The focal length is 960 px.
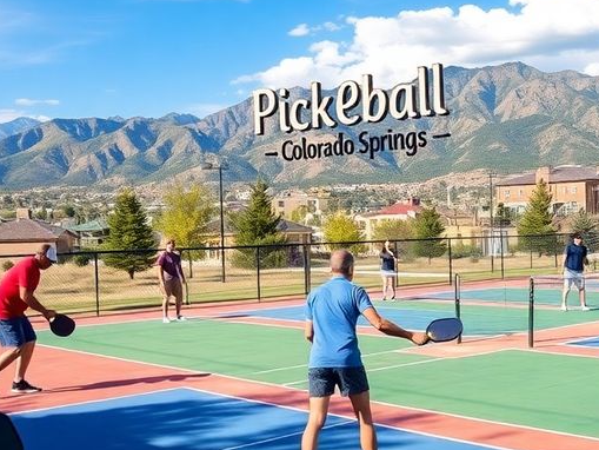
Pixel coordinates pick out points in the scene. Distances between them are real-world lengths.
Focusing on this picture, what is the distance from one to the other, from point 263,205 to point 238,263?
6.21m

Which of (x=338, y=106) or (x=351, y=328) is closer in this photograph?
(x=351, y=328)

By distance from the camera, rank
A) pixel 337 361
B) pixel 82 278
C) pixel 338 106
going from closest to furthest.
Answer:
pixel 337 361 → pixel 338 106 → pixel 82 278

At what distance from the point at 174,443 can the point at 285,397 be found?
2.73m

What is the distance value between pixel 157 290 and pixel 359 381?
39.3 meters

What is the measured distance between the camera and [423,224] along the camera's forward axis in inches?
3098

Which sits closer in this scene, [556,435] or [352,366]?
[352,366]

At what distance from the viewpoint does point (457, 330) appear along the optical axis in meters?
7.42

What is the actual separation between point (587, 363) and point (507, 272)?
99.2 ft

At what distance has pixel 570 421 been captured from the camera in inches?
424

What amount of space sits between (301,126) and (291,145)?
0.95 metres

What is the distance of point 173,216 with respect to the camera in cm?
7413

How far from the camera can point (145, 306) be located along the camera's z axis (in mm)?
29658

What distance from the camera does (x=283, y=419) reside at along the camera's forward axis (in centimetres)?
1121

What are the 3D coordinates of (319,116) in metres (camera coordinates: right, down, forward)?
(0.73, -3.92, 34.62)

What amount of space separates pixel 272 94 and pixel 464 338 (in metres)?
19.4

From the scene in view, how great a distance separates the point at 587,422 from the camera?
1069cm

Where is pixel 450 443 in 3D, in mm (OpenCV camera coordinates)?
(1549, 2245, 9787)

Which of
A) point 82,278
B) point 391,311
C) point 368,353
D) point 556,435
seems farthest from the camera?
point 82,278

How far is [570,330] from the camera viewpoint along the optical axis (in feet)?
64.9

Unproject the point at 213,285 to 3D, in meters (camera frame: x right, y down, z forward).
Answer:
(-4.06, 2.87, 45.77)

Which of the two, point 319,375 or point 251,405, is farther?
point 251,405

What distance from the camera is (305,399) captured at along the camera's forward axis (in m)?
12.5
